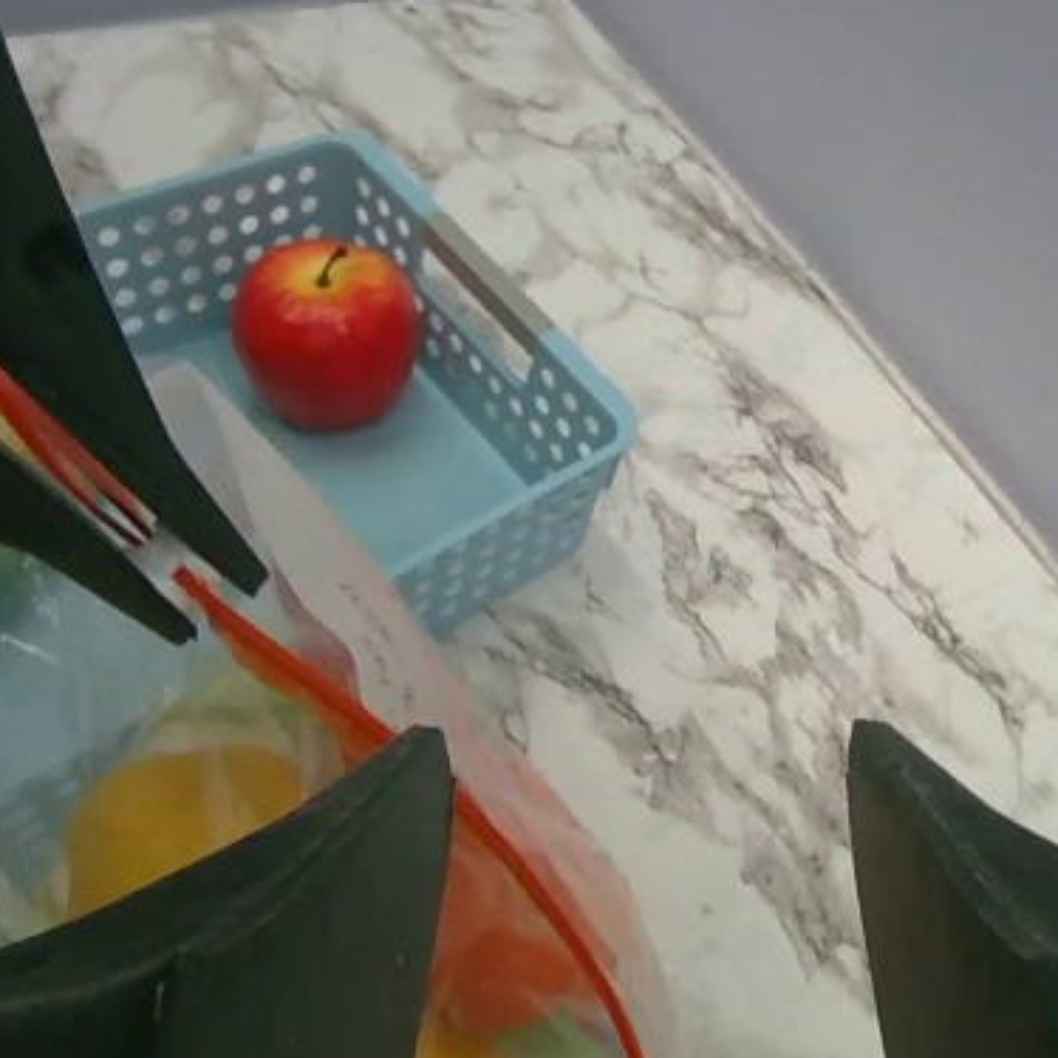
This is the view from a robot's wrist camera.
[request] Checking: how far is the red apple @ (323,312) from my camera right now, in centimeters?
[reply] Around 45.5 centimeters
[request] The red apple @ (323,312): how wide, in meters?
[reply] Around 0.076 meters
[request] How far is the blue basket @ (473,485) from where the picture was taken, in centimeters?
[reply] Around 50.7 centimeters
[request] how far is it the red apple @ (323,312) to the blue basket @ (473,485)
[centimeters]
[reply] Around 9.8 centimeters
